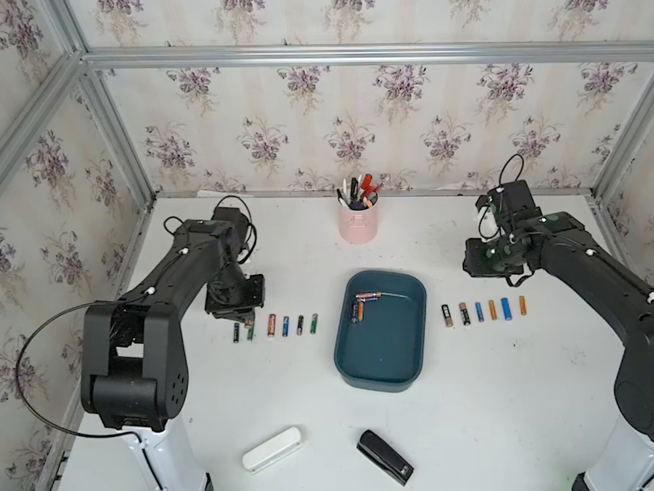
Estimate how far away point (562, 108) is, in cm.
109.2
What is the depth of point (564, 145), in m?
1.172
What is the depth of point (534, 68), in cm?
102.8
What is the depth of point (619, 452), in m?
0.588
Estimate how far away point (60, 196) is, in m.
0.928
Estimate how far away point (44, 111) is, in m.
0.813
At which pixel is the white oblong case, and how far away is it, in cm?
(257, 457), 78.9 cm
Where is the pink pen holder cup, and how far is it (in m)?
(357, 228), 1.093 m
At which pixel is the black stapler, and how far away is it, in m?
(391, 465), 0.786 m
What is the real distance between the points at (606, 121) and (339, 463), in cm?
94.8
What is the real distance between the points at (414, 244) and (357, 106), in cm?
34.5
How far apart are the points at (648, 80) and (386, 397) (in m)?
0.869
